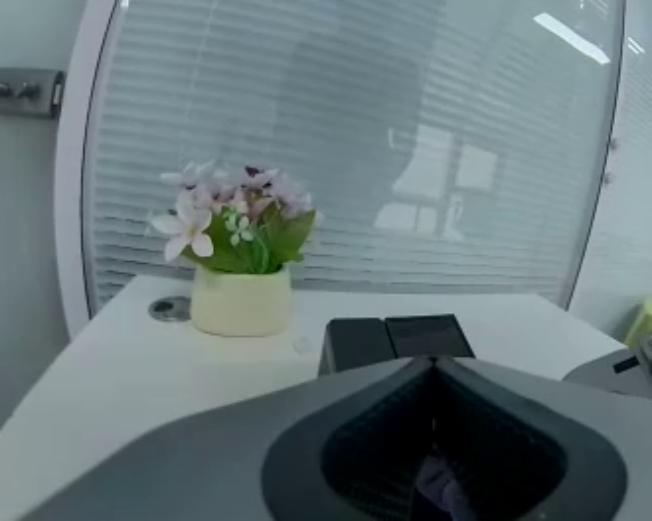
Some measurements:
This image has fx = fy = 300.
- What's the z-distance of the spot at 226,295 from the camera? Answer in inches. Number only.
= 14.0
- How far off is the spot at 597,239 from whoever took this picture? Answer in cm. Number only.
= 57.3
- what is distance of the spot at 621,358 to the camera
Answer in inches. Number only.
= 4.8
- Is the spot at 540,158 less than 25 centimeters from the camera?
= No.
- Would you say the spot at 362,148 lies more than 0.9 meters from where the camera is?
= No.
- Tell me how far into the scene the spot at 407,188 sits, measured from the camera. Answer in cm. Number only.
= 49.2
